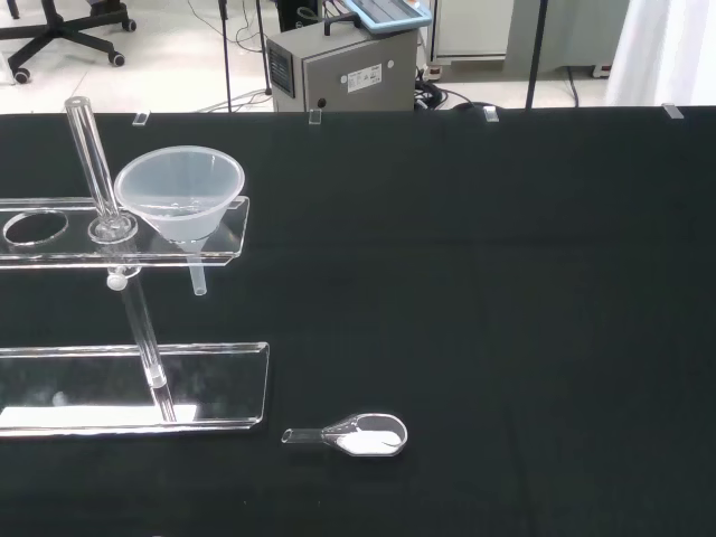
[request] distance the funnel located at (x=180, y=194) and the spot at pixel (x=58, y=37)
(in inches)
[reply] about 95.6 inches
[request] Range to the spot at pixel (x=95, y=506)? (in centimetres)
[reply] about 54.6 centimetres
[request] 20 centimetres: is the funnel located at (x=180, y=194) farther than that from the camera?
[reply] yes
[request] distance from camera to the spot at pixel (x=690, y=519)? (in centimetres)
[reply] about 54.3 centimetres
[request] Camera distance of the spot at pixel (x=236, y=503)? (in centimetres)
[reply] about 54.8 centimetres
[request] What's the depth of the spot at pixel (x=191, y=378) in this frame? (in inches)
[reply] about 25.4 inches
